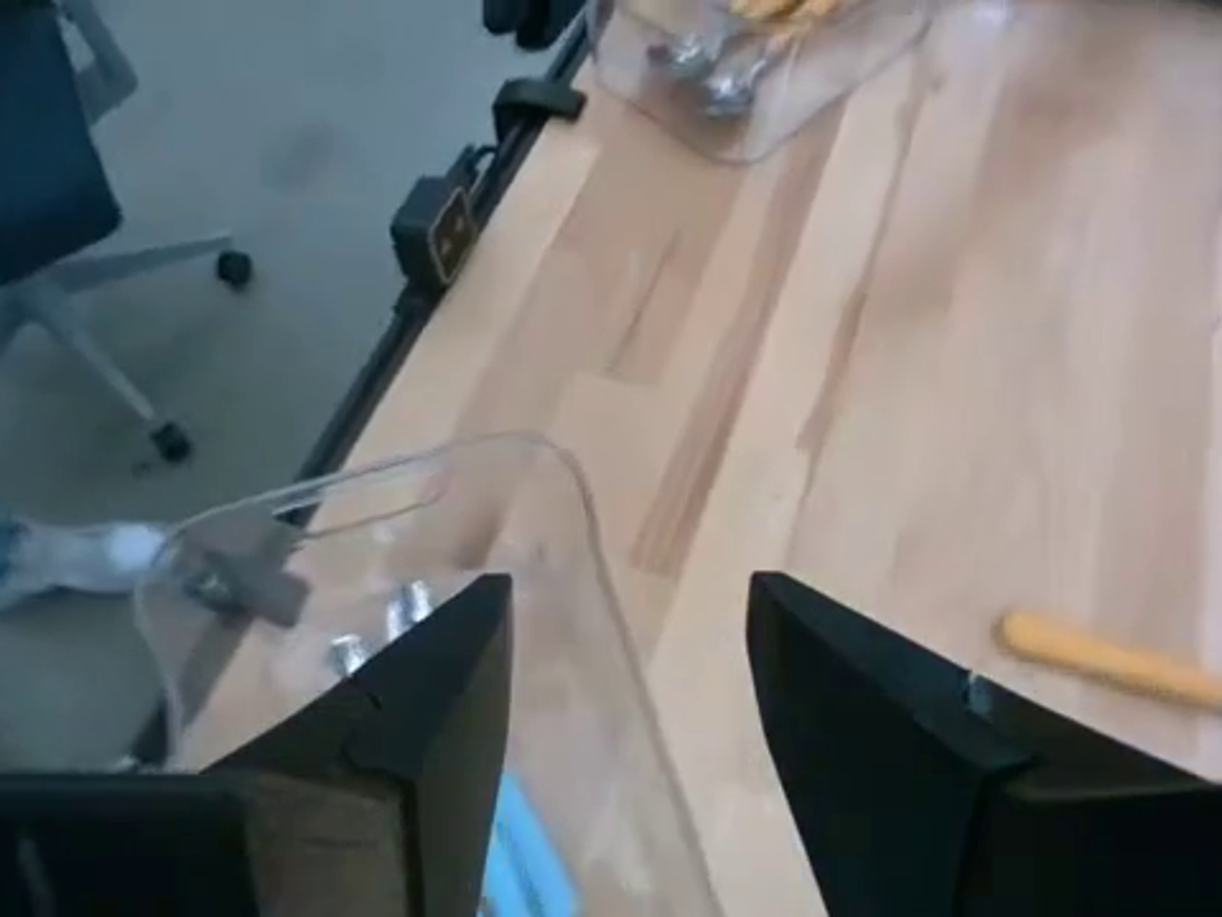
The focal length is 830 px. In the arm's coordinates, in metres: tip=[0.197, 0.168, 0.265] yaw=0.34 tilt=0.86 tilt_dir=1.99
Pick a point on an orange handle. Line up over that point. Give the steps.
Orange handle: at (1045, 640)
Going straight down, the gripper lands at: (631, 818)
Error right in the image ≈ 0.194 m
Error up in the image ≈ 0.074 m
Image right, in the arm's axes = (cos(yaw), sin(yaw)) = (cos(0.34), sin(0.34)) = (0.943, 0.333)
Image up, in the arm's axes = (-sin(yaw), cos(yaw)) = (-0.333, 0.943)
Move = error right × image right + error up × image up = 0.194 × (0.943, 0.333) + 0.074 × (-0.333, 0.943) = (0.158, 0.134) m
Goal = tip + move = (0.197, 0.168) + (0.158, 0.134) = (0.355, 0.302) m
Length of the move = √(0.158² + 0.134²) = 0.207 m
Lined up to begin with (within 0.02 m)? 0.207 ≥ 0.02, so no
